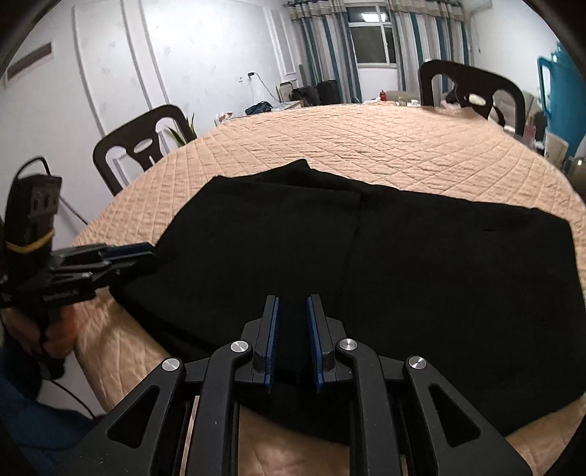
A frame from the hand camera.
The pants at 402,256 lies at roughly 5 inches from the camera.
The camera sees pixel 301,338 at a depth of 4 inches.
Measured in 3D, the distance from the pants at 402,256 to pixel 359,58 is 170 inches.
